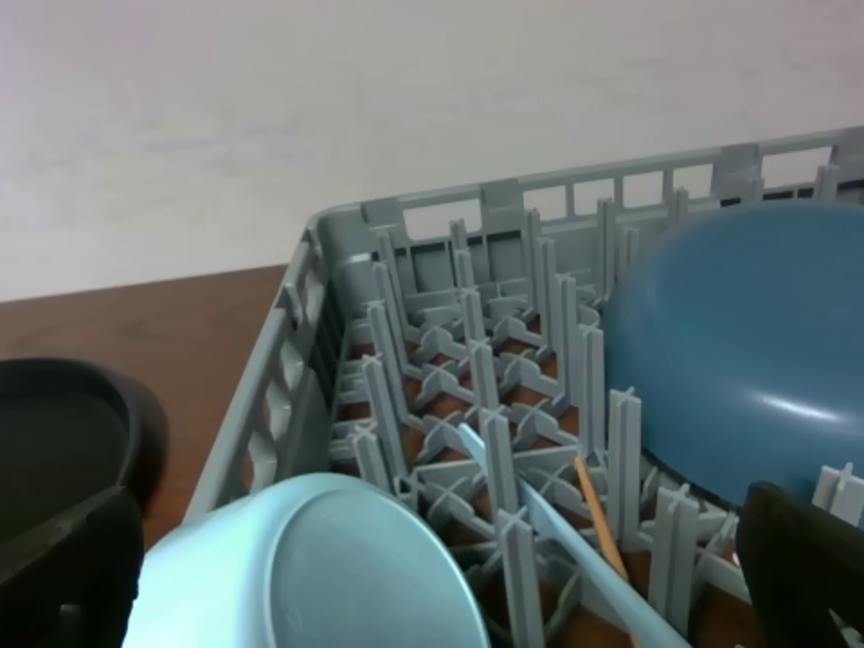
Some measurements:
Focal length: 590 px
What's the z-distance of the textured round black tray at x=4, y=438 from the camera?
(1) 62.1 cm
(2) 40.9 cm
(2) 40.9 cm
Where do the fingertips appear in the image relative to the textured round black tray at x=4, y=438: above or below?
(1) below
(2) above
(1) below
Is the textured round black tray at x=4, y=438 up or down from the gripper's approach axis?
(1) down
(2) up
(1) down
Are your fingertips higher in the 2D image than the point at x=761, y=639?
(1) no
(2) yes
(2) yes
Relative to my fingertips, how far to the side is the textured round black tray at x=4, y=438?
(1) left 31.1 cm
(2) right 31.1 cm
(1) left 31.1 cm
